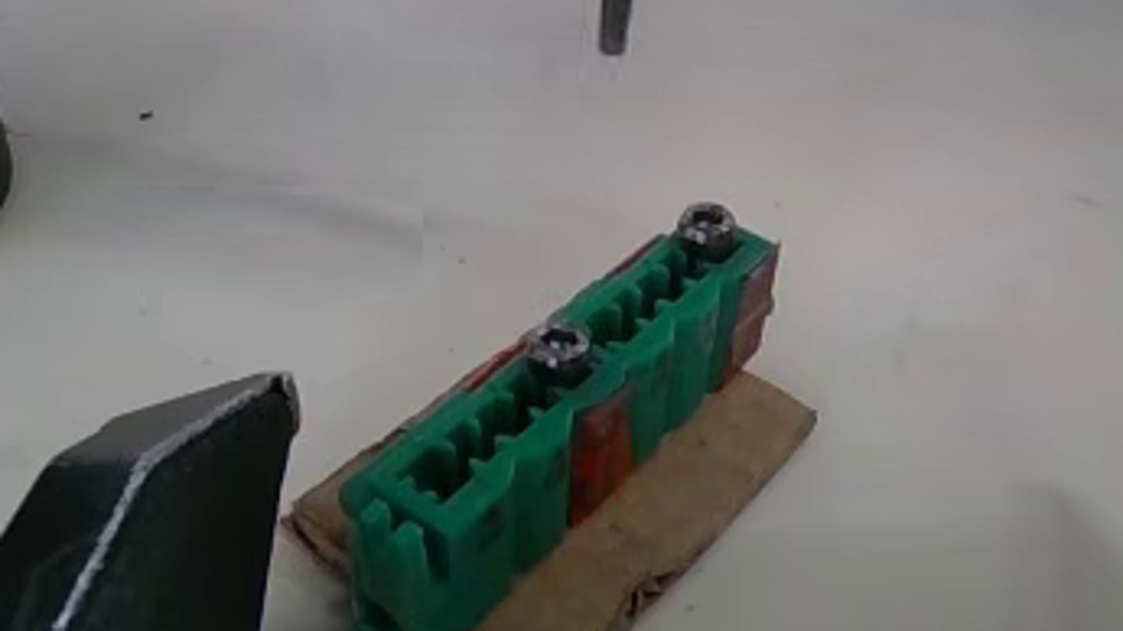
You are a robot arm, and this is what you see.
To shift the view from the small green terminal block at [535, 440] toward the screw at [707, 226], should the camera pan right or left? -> right
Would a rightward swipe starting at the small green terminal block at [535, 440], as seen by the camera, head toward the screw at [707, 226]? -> yes
